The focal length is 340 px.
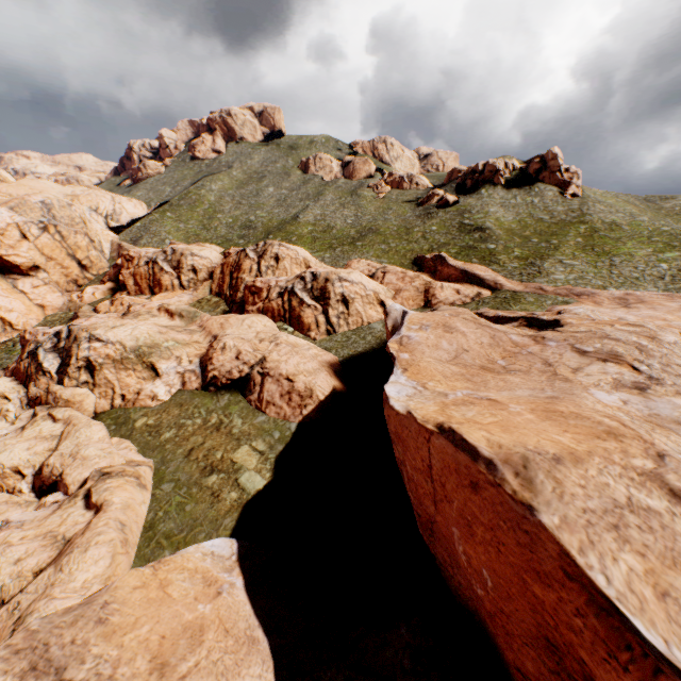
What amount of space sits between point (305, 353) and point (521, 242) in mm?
41045

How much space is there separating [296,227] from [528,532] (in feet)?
245

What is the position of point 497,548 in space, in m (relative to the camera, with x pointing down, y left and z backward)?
(6.16, -4.65, -10.08)

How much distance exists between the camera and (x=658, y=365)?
1878 cm

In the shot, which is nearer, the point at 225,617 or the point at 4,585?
the point at 225,617

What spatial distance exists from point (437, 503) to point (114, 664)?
11.9m

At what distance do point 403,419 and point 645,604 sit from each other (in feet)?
28.4

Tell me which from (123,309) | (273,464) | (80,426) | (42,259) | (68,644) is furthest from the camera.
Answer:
(42,259)

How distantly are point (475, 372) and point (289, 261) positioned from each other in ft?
123

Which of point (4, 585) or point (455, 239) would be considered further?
point (455, 239)

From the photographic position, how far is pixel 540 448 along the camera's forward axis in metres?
11.1

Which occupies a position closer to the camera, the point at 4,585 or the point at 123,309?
the point at 4,585

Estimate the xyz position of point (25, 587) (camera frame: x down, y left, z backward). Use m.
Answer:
(10.48, 13.36, -14.42)

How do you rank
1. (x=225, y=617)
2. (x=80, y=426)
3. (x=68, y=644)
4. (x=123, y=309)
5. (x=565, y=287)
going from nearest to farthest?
(x=68, y=644) → (x=225, y=617) → (x=80, y=426) → (x=565, y=287) → (x=123, y=309)

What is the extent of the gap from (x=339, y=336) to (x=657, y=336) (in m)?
26.3

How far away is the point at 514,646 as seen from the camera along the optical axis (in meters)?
10.2

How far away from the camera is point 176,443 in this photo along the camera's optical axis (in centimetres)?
2684

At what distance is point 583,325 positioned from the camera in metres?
24.4

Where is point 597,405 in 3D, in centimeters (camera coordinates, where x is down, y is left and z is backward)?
(294, -1156, -1531)

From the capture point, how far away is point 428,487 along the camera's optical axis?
13.5 meters

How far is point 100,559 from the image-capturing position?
1501 centimetres

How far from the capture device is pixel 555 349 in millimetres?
21312

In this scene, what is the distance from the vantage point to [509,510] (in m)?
9.65
